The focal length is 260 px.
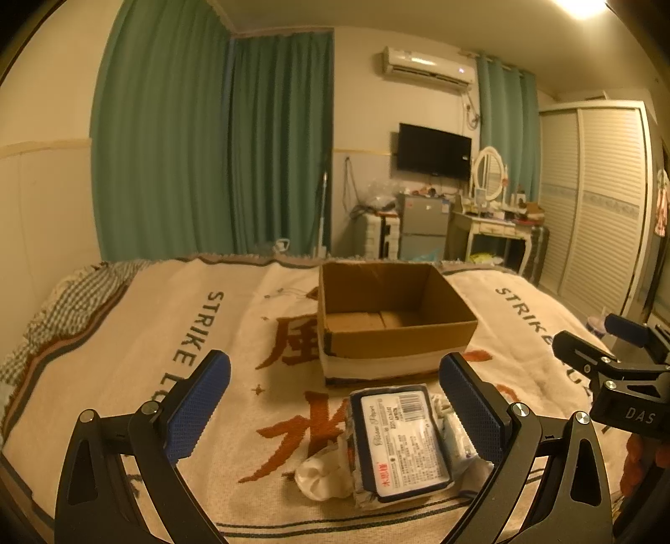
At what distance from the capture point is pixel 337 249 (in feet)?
7.43

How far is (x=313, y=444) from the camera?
25.1cm

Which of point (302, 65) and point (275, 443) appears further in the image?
point (302, 65)

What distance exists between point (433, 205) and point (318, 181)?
985mm

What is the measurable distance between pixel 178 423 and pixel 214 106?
2131mm

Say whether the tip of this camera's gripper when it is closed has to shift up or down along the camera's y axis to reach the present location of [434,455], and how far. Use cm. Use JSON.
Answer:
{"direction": "down", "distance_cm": 10.2}

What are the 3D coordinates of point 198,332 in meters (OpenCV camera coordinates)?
(-0.253, 0.095, 0.435)

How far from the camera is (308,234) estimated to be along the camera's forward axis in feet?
7.45

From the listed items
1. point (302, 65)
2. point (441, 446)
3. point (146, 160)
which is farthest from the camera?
point (302, 65)

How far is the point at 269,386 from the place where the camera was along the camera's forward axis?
1.103 ft

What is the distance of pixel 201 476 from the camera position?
19.2 centimetres

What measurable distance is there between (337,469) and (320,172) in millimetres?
2202

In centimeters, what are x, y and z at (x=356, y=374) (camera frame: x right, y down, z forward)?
(3.1, 11.9, 31.7)

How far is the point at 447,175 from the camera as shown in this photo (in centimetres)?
197.6

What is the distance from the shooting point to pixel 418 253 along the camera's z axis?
1908 millimetres

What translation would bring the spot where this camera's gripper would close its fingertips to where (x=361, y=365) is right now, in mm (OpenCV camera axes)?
(36, 71, 179)

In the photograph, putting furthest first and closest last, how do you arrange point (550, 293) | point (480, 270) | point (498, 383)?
point (550, 293), point (480, 270), point (498, 383)

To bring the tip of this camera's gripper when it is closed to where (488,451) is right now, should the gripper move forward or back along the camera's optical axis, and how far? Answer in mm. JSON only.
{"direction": "back", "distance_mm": 71}

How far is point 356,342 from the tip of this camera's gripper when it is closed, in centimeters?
16.6

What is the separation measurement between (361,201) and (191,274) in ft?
5.63

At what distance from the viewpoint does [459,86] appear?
63.88 inches

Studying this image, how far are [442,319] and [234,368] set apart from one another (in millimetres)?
349

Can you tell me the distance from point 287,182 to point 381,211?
841mm

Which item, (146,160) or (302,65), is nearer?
(146,160)

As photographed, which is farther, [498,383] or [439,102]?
[439,102]

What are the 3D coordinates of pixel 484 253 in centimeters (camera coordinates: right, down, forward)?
(140.0, -25.8, 207.8)

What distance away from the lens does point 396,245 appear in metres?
1.86
